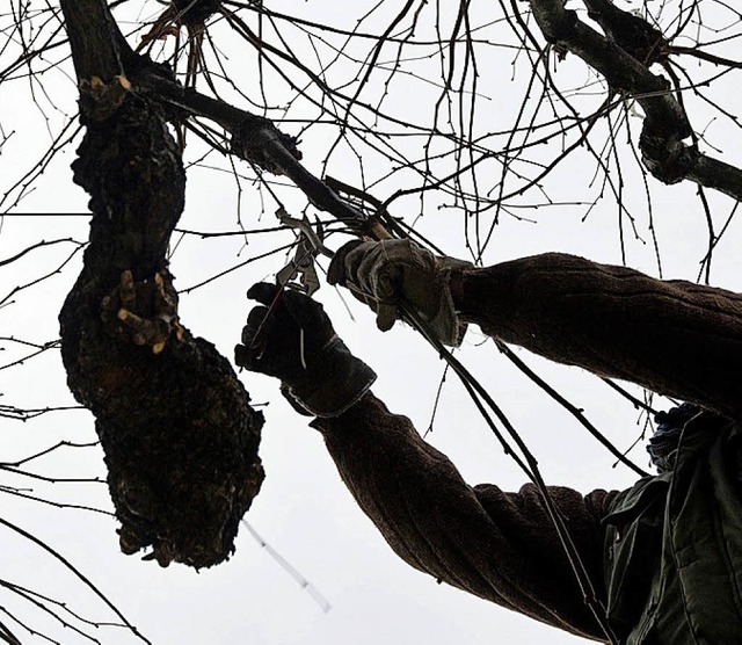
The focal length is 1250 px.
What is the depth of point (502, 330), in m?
1.405
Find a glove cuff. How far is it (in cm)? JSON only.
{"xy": [331, 382], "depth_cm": 158.0}
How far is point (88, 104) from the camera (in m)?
1.435
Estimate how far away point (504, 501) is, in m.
1.622
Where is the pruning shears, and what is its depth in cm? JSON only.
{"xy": [303, 254], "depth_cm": 148.8}
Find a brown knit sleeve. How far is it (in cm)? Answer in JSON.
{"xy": [466, 519], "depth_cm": 158.1}
